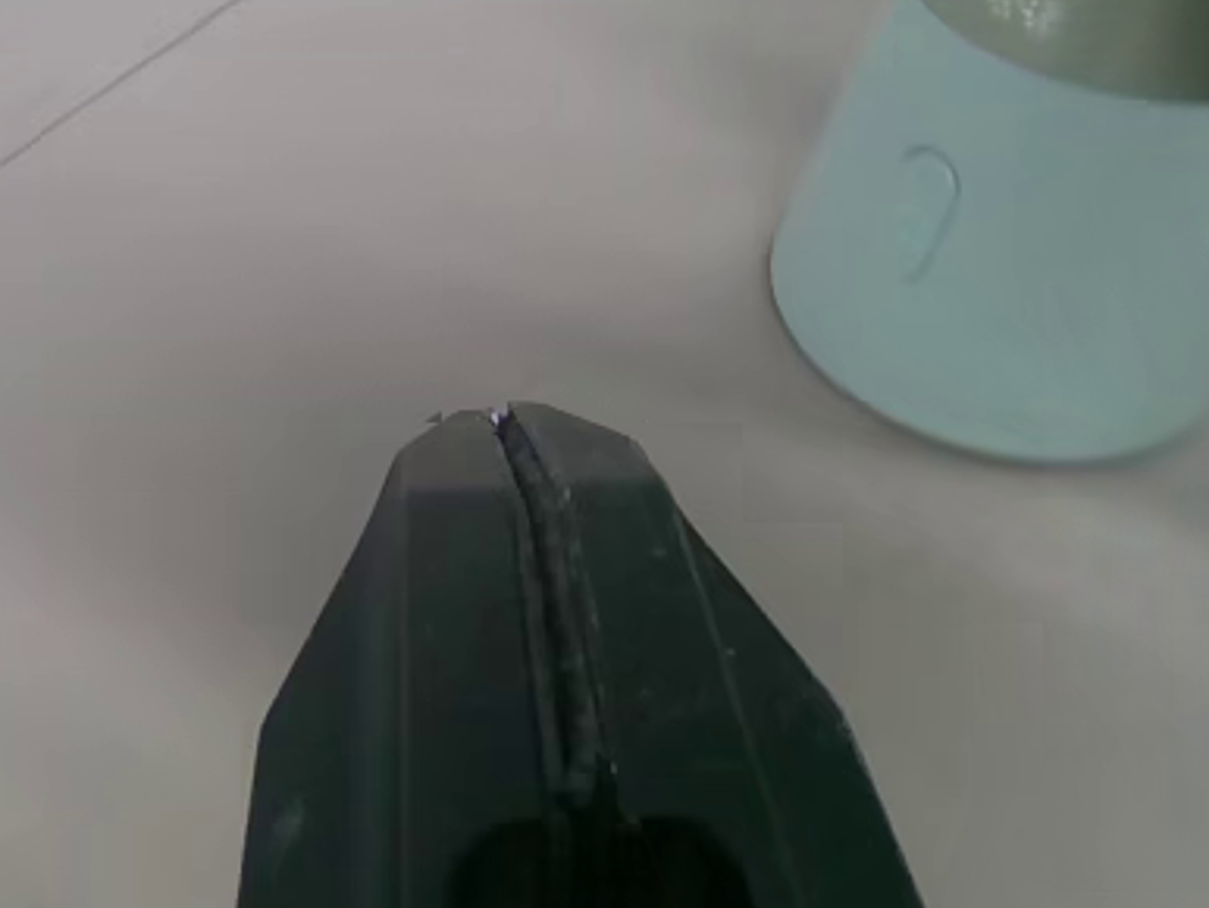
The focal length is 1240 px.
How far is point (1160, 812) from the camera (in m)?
0.16
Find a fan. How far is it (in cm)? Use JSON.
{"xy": [1044, 201], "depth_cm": 17.7}
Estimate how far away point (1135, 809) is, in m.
0.16
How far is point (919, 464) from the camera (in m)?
0.20
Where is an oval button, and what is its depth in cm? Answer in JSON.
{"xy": [931, 186], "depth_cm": 18.6}
